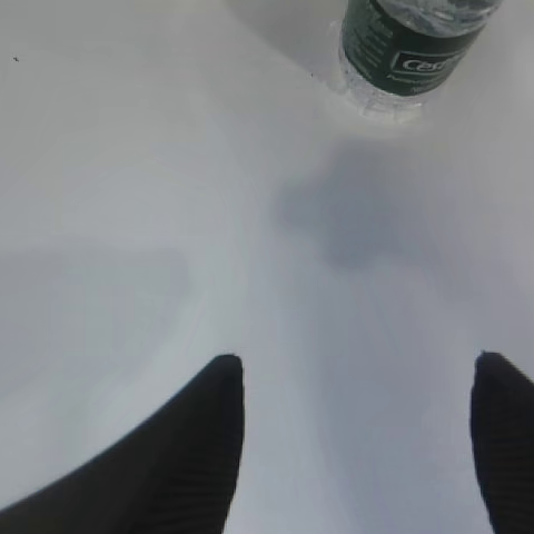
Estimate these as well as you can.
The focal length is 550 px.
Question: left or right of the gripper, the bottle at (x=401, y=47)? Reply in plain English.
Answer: Measured against the claw, the bottle at (x=401, y=47) lies right.

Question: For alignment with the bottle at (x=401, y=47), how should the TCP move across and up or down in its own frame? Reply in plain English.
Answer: In the gripper's own frame, pointing the fingers straight at the bottle at (x=401, y=47) calls for a shift of 1.6cm right and 7.0cm up.

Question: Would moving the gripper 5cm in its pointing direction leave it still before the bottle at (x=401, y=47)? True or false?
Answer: true

